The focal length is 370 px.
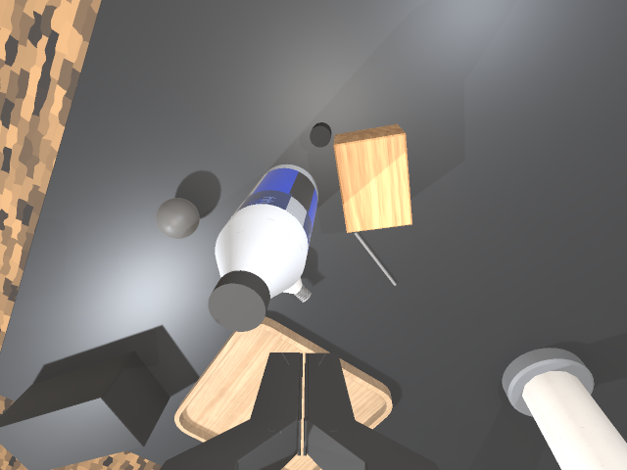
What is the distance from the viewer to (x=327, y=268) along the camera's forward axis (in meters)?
0.389

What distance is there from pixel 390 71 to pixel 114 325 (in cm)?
41.7

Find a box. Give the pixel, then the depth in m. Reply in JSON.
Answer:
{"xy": [84, 414], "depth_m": 0.408}

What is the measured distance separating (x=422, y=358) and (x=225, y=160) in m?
0.313

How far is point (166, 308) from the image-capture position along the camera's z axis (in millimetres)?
428

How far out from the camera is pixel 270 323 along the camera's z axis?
41.5cm

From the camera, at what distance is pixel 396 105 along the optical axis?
316 millimetres

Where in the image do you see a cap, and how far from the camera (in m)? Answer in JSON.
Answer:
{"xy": [320, 134], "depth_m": 0.310}

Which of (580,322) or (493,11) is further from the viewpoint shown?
(580,322)

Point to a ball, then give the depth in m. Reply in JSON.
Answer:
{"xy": [177, 218], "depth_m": 0.337}

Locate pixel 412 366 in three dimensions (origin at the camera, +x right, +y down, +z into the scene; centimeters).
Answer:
(11.8, 15.7, 43.5)

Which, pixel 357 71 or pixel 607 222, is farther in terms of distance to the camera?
pixel 607 222

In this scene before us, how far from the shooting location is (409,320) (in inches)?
16.06

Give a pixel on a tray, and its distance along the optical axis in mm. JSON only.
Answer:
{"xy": [241, 379], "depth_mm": 461}

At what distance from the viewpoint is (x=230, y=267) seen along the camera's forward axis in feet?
0.668

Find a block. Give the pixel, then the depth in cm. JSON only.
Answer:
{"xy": [373, 178], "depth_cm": 29.2}

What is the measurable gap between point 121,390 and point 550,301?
0.483 meters

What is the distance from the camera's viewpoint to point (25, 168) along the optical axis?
111.7 cm

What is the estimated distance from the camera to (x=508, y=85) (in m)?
0.303

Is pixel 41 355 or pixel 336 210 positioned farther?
pixel 41 355

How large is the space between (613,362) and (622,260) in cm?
13.2

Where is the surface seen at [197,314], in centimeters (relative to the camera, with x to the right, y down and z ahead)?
(-13.6, 9.3, 42.8)

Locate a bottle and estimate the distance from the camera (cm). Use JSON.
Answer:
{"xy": [264, 247], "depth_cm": 21.2}
